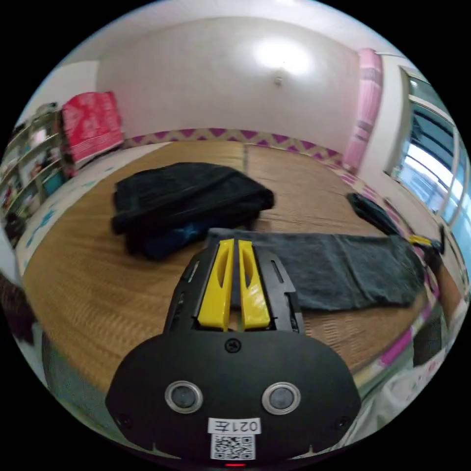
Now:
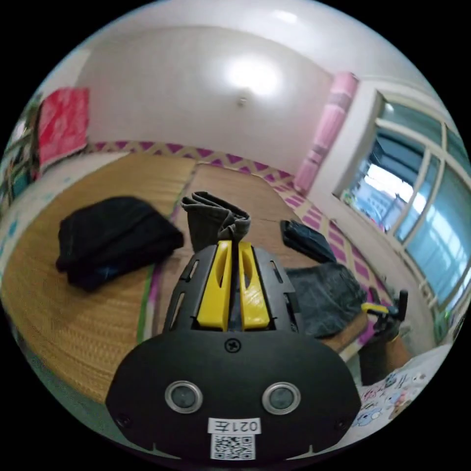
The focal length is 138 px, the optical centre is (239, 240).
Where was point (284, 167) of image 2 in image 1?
[331, 144]
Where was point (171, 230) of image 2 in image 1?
[261, 188]
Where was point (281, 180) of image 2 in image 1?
[330, 158]
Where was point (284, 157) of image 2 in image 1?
[330, 134]
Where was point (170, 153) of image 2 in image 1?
[214, 138]
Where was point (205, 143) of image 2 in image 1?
[247, 126]
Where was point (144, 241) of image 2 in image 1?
[235, 197]
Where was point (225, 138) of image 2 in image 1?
[268, 118]
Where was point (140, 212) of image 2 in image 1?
[219, 171]
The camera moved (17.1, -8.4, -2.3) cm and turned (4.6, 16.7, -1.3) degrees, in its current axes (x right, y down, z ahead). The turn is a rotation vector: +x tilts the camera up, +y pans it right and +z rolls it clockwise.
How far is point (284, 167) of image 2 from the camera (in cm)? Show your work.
Same point in image 1: (331, 144)
Lens distortion: too large to triangulate
Depth by eye ≈ 182.1 cm
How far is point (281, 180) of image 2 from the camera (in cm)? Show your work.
Same point in image 1: (330, 158)
Lens distortion: too large to triangulate
Depth by eye ≈ 196.4 cm
